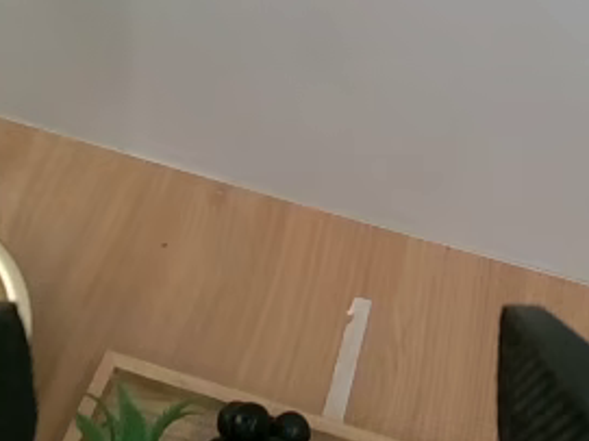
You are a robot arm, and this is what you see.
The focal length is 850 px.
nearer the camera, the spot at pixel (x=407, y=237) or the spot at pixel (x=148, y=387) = The spot at pixel (x=148, y=387)
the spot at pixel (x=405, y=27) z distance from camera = 17.0 in
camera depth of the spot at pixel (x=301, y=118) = 20.1 in
